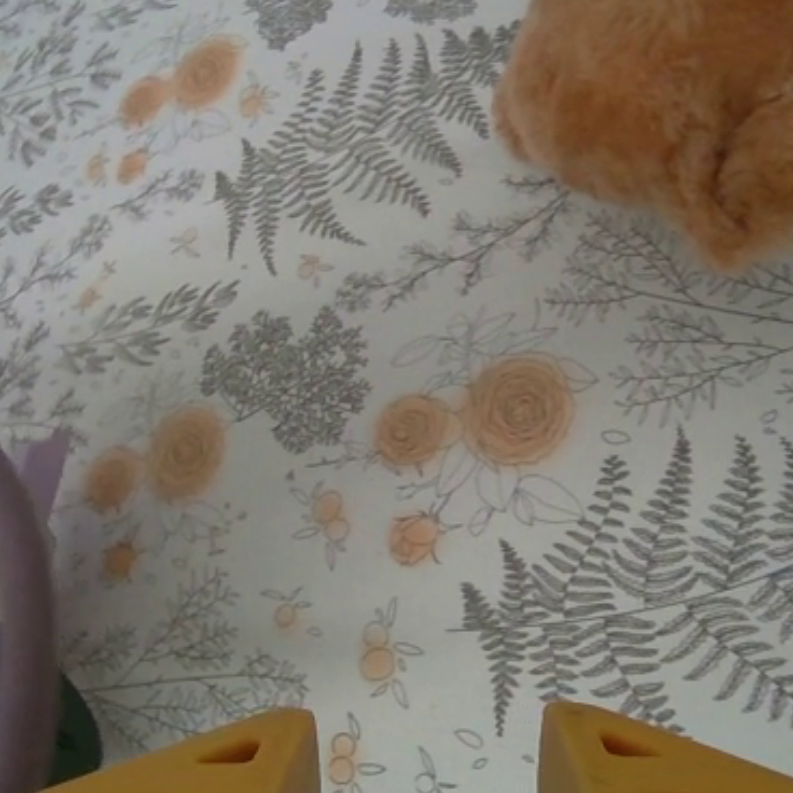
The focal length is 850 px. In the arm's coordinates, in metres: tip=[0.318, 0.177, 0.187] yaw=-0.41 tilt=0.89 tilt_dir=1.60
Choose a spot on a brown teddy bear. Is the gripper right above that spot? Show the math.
Brown teddy bear: at (714, 57)
Going straight down, the gripper lands at: (713, 733)
Gap right in the picture ≈ 0.033 m
Gap up in the picture ≈ 0.158 m
Picture right, in the arm's axes = (cos(yaw), sin(yaw)) = (cos(-0.41), sin(-0.41)) = (0.917, -0.399)
Picture up, in the arm's axes = (-sin(yaw), cos(yaw)) = (0.399, 0.917)
Move = gap right × picture right + gap up × picture up = 0.033 × (0.917, -0.399) + 0.158 × (0.399, 0.917) = (0.093, 0.132) m
Target = tip + move = (0.318, 0.177) + (0.093, 0.132) = (0.411, 0.309) m
Distance to move = √(0.093² + 0.132²) = 0.161 m
Lined up (within 0.02 m)? 0.161 ≥ 0.02, so no
